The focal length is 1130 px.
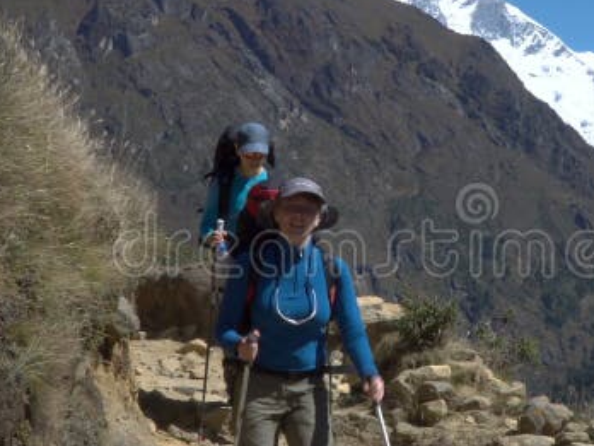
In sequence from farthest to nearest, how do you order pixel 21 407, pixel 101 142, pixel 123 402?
pixel 101 142
pixel 123 402
pixel 21 407

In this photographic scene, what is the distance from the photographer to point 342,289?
611cm

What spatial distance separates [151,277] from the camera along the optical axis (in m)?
13.4

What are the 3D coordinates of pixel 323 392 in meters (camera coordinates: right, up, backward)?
(0.14, -0.91, -6.12)

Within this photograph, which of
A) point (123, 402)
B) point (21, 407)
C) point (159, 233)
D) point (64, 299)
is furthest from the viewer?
point (159, 233)

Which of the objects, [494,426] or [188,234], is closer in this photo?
[494,426]

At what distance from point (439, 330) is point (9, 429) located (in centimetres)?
804

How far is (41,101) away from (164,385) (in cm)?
378

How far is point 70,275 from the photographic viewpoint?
6501 millimetres

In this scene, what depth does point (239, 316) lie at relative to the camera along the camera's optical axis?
600 centimetres

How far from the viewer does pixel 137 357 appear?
12254 millimetres

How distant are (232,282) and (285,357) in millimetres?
486

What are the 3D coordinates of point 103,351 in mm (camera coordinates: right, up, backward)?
(-1378, -914, -8196)

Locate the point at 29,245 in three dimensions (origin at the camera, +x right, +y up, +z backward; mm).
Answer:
(-1437, -120, -6227)

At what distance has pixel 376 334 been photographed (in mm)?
13180

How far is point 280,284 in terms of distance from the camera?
5.93 metres

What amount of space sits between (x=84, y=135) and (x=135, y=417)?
250 cm

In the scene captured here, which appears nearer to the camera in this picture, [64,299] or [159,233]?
[64,299]

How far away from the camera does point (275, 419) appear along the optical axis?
599 cm

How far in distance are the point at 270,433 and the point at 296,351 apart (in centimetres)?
45

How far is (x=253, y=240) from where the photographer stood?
6.14m

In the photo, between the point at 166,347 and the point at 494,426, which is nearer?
the point at 494,426

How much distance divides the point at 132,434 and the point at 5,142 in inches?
81.2
